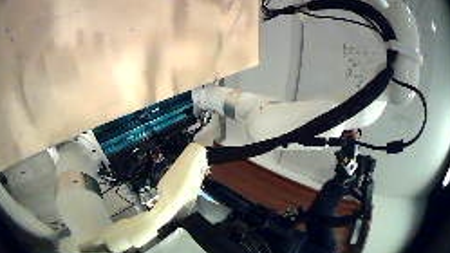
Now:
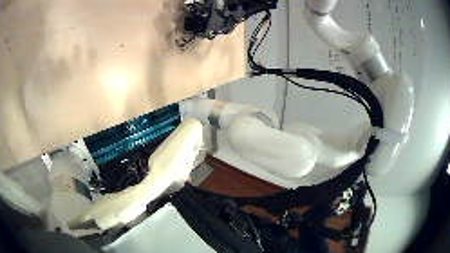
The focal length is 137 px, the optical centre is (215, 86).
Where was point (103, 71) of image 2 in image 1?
[113, 55]
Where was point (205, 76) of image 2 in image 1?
[220, 62]
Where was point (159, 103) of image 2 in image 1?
[174, 90]
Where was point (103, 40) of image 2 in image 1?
[112, 22]
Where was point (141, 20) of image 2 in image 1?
[154, 1]
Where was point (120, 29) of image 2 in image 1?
[130, 10]
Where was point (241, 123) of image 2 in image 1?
[261, 113]
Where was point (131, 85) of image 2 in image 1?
[143, 71]
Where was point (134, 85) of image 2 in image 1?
[146, 71]
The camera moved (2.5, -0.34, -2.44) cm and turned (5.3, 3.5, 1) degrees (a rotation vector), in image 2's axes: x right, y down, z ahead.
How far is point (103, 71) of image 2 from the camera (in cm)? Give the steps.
Same point in image 1: (113, 55)
Lens distortion: too large to triangulate
Depth by eye ≈ 24.7 cm
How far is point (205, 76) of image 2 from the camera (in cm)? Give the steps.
Same point in image 1: (220, 62)
Lens distortion: small
Corrected for the turn = (220, 62) rotated by (-5.3, -3.5, -1) degrees = (211, 75)
Disparity in x = 211 − 205 = 6 px, too small to triangulate
Depth by eye ≈ 51.5 cm
